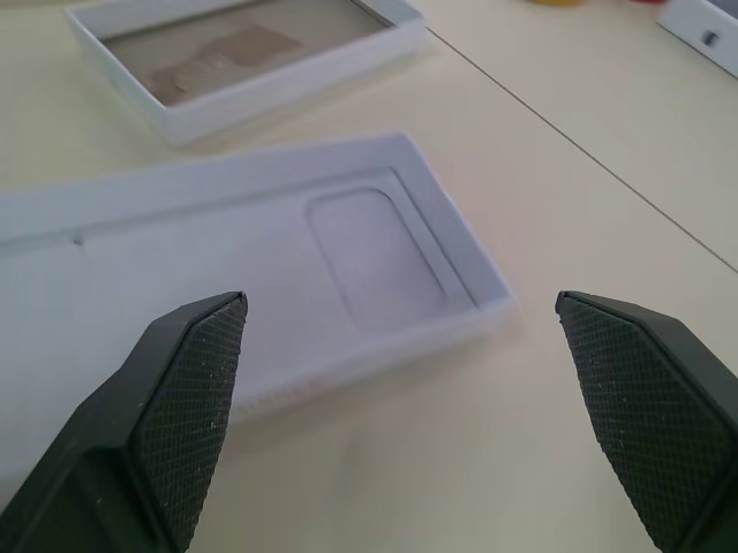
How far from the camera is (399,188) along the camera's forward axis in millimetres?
225

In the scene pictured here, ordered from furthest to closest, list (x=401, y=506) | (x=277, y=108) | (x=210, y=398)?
(x=277, y=108), (x=401, y=506), (x=210, y=398)

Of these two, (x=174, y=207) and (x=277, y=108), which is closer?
(x=174, y=207)

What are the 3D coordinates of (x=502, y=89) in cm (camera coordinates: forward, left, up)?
(29.9, -9.2, 12.3)

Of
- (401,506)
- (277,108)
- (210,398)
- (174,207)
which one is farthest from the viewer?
(277,108)

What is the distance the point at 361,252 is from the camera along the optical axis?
7.94 inches

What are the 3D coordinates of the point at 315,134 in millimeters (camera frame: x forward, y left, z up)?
(244, 26, 76)

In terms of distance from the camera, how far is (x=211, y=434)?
0.078m

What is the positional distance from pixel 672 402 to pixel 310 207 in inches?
6.52

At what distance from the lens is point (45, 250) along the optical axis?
16.7cm

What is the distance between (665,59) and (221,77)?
34.6cm

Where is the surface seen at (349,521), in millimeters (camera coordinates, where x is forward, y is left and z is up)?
(138, 4, -75)

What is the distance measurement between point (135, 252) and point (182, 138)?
0.241 feet

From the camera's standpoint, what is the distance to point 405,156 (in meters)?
0.227

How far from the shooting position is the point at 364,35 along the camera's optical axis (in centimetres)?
30.7

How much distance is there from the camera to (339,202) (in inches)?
8.37

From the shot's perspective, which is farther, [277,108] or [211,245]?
[277,108]

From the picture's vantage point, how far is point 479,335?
18.8cm

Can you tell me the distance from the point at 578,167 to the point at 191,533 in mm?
269

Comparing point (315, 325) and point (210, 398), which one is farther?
point (315, 325)

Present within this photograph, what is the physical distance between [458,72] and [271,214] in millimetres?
183

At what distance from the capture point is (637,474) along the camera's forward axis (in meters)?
0.073

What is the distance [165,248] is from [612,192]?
0.236m
